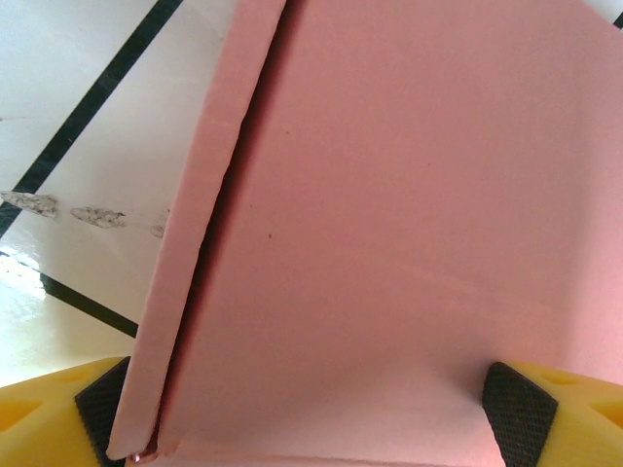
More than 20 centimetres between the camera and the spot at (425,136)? no
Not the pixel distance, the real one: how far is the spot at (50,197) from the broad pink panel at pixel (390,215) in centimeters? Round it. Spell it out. eight centimetres
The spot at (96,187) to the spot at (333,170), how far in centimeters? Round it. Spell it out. six centimetres
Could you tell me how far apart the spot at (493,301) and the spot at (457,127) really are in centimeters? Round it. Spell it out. five centimetres
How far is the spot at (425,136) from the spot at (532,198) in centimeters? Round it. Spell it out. four centimetres
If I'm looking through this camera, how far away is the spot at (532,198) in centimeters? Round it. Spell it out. eleven centimetres
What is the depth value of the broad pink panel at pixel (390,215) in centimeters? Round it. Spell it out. nine centimetres
